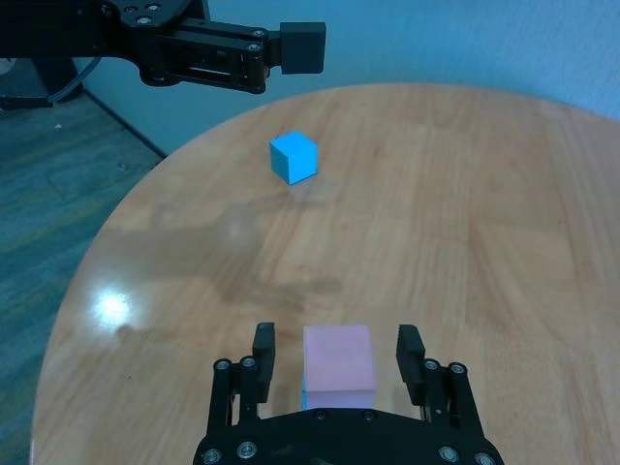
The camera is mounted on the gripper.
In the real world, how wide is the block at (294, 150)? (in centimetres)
4 cm.
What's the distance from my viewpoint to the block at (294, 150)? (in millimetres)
326 mm.
